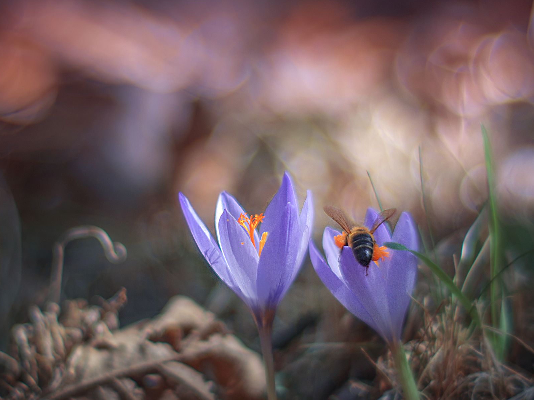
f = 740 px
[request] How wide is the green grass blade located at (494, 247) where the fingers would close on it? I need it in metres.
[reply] 0.004
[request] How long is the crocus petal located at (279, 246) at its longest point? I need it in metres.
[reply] 0.035
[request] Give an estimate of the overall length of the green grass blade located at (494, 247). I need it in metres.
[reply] 0.069
